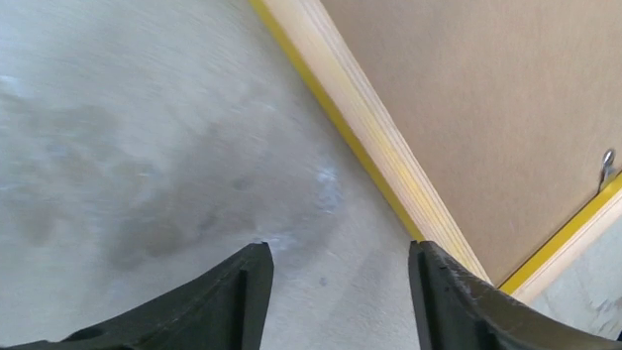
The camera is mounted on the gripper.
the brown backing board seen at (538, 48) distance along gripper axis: 3 inches
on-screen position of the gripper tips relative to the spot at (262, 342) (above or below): above
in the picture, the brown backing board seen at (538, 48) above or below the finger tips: above
